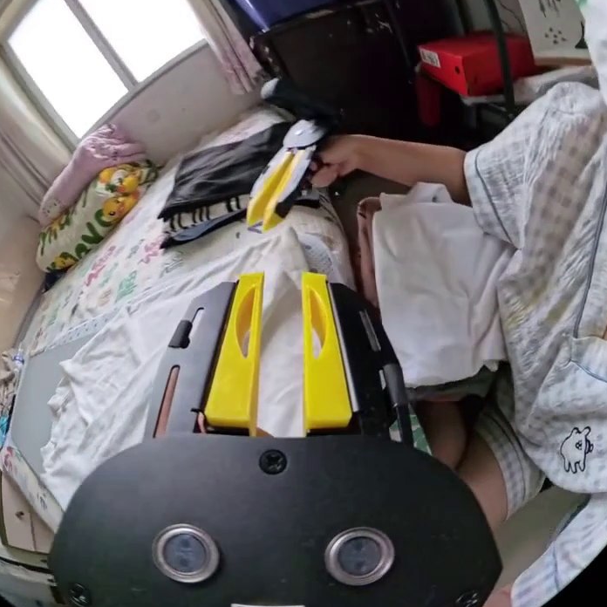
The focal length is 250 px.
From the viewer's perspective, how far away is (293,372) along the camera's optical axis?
0.295 metres

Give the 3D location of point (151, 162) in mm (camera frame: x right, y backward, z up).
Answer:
(-1269, -1567, 1152)

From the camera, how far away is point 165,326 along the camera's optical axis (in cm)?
42.2

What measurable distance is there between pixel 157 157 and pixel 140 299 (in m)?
1.757

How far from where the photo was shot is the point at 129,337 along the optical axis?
44.3 cm

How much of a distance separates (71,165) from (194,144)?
37.71 inches

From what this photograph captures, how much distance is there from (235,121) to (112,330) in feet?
5.284

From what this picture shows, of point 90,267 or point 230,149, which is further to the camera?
point 90,267

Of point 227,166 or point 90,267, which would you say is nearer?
point 227,166

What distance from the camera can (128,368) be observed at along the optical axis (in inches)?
15.39

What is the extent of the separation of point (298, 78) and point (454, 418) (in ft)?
4.775

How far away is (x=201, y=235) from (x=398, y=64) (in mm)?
1282

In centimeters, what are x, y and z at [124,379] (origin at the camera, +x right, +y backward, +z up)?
(-33.1, -37.6, -15.6)

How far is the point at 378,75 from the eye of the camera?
2.827ft

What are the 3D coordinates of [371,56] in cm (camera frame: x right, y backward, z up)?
(38.0, -77.9, 117.9)

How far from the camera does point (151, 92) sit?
1.158 metres

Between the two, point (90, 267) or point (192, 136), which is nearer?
point (90, 267)

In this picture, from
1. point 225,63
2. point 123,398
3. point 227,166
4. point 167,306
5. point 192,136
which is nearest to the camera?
point 123,398

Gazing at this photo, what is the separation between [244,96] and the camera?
1.351 metres

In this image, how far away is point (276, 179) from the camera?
292mm

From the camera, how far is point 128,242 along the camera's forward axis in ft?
2.978

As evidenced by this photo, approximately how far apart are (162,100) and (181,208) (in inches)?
62.47

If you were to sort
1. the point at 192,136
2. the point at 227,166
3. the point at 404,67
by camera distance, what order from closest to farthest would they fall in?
the point at 227,166 < the point at 404,67 < the point at 192,136
